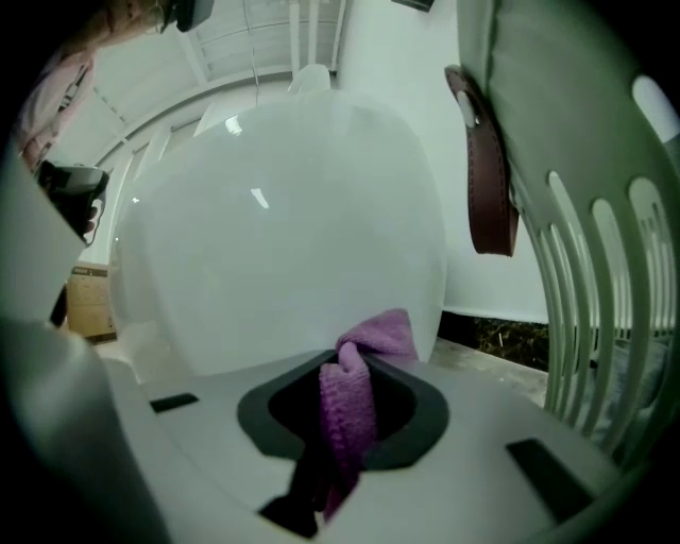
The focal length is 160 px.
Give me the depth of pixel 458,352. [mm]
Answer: 340
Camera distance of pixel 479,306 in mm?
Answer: 326
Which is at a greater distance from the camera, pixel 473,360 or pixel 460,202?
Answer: pixel 460,202
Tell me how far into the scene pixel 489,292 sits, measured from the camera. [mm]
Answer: 299
